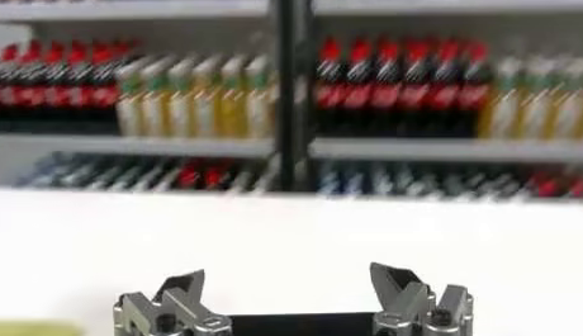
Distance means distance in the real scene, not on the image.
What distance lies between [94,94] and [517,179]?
4.013 ft

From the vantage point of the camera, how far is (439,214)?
1.877ft

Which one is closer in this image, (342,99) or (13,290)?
(13,290)

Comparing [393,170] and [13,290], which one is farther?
[393,170]

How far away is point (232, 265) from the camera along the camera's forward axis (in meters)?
0.463

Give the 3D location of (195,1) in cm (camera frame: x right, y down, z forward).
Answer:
(-23.6, -40.8, 104.4)

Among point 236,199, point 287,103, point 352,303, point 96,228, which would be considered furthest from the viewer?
point 287,103

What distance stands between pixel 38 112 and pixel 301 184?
792mm

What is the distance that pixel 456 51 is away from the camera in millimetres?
1061

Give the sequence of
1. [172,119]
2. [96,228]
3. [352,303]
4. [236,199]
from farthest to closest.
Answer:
[172,119] > [236,199] > [96,228] > [352,303]

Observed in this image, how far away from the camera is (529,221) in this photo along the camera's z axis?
1.824ft

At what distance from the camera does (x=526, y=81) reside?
104.7cm

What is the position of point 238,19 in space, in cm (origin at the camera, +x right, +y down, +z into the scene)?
(-16.6, -46.3, 133.0)

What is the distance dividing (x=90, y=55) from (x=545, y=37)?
4.368 ft

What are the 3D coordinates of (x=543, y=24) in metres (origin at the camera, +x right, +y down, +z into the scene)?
(0.747, -0.424, 1.281)

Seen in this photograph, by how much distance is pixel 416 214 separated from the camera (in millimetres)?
572

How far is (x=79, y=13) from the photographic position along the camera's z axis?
1088 mm

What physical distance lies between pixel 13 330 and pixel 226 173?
36.86 inches

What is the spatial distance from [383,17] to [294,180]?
59.3 centimetres

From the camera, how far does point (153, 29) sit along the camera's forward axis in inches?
54.11

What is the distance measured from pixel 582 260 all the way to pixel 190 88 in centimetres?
96.5

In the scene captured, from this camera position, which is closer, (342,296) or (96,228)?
(342,296)

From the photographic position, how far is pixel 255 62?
112.6 centimetres
